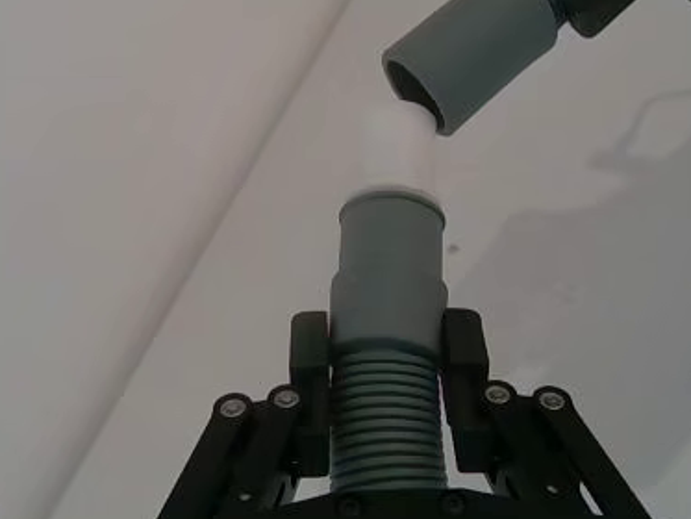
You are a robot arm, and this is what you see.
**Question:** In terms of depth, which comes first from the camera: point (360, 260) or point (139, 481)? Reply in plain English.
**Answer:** Point (360, 260), by the look of it.

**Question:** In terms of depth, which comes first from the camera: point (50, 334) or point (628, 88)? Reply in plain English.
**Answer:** Point (628, 88), by the look of it.

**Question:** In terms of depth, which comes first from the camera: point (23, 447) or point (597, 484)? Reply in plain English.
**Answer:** Point (597, 484), by the look of it.

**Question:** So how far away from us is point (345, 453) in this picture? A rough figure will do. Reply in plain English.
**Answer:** 0.15 m, roughly.

